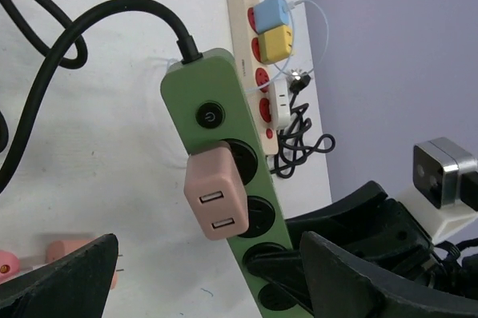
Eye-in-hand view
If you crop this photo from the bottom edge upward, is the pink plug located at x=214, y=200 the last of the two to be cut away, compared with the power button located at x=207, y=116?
no
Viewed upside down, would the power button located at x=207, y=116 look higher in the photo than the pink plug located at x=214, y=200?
no
